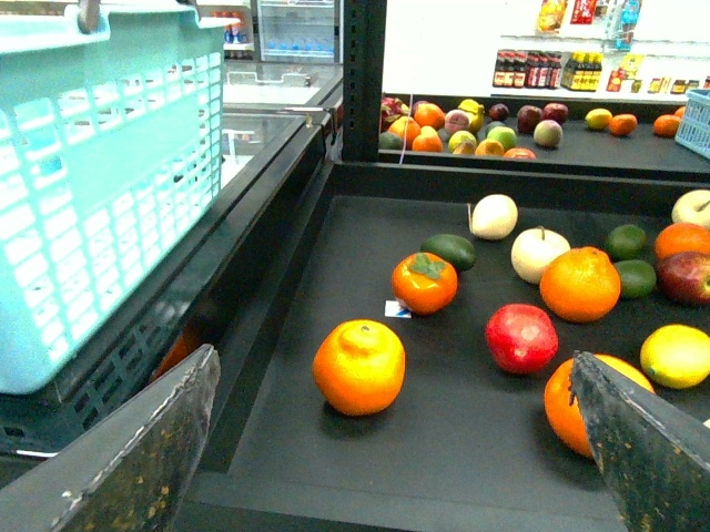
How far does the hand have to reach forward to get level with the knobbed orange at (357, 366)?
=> 10.5 inches
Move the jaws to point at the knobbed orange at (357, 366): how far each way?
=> 0.2 inches to the left, 9.5 inches down
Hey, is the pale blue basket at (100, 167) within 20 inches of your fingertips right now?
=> Yes
